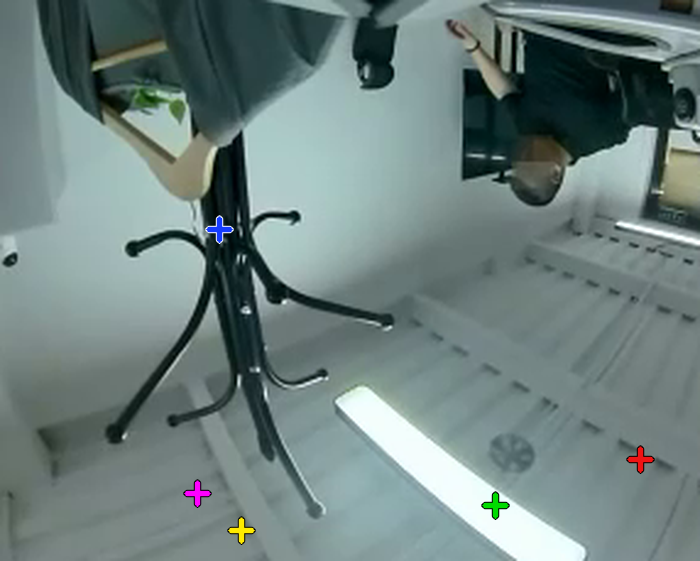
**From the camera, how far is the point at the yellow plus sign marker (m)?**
1.49

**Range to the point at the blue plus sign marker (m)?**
0.39

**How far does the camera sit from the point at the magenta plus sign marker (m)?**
1.63

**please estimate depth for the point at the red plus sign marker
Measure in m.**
1.57

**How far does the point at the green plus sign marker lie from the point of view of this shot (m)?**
1.16

